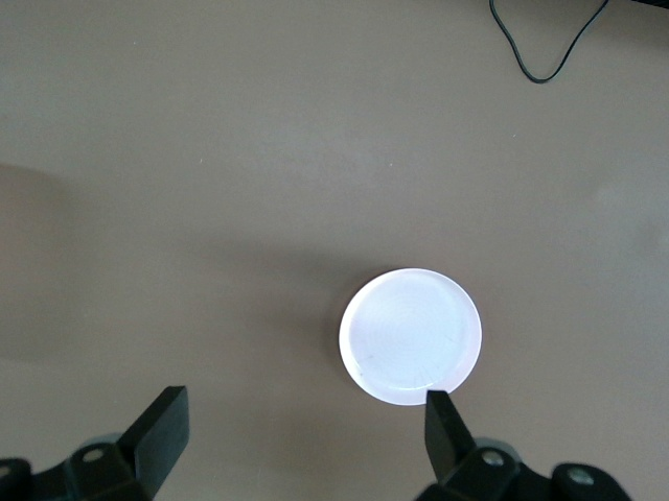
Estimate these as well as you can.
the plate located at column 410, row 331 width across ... 18.5 centimetres
